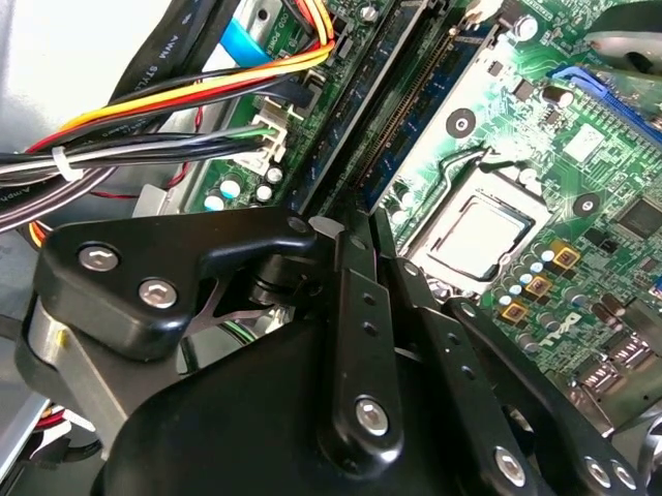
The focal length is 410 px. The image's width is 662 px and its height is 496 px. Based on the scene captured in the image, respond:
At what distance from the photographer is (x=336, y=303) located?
0.092 m

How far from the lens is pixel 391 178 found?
0.154 m

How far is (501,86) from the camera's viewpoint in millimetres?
156

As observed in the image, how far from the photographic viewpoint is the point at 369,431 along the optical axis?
0.063m

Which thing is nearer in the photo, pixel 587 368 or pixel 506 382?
pixel 506 382

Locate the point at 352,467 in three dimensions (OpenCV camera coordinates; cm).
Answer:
(0.3, 3.4, 6.2)

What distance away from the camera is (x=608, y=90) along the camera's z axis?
0.476ft

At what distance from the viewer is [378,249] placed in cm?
13.7

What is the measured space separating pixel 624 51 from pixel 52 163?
6.39 inches

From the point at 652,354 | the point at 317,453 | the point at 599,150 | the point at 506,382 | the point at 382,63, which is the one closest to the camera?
the point at 317,453

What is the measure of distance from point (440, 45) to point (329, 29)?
4.8 centimetres

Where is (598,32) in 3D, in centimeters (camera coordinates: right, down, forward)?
(8.2, -6.5, 12.3)

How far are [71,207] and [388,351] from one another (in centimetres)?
16.7

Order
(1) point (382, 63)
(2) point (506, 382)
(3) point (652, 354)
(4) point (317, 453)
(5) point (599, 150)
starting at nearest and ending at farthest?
(4) point (317, 453) < (2) point (506, 382) < (1) point (382, 63) < (5) point (599, 150) < (3) point (652, 354)

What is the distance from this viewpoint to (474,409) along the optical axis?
3.00 inches

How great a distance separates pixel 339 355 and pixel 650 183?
18.4 centimetres

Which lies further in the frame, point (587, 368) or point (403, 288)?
point (587, 368)

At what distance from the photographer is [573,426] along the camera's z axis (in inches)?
3.51

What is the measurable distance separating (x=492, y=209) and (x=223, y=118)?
0.119 metres

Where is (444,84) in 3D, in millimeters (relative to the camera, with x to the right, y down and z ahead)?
(40, -56, 142)

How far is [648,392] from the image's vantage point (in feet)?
0.700

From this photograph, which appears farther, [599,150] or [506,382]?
[599,150]

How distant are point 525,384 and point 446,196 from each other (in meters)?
0.094
